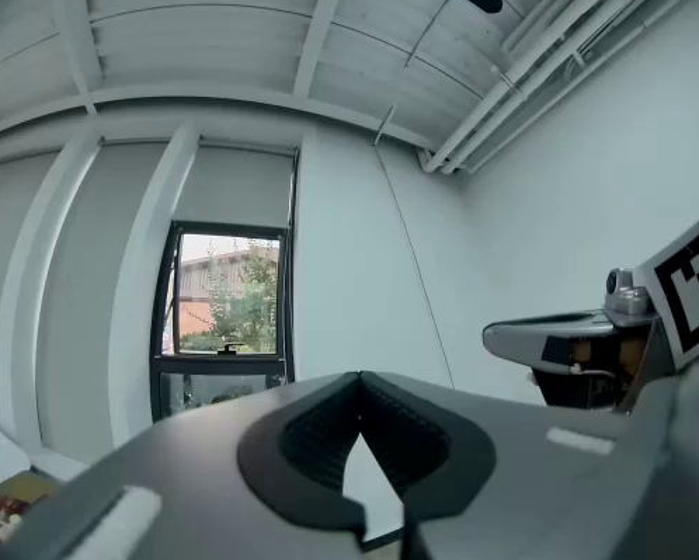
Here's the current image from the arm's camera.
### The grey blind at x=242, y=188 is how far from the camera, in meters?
1.27 m

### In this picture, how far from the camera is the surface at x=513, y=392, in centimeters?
121 cm

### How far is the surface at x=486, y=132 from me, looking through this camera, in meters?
1.25 m

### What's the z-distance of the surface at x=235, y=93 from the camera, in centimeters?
104 cm

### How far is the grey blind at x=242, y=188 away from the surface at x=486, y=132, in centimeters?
186 cm

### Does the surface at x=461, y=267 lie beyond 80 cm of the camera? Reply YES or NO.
YES

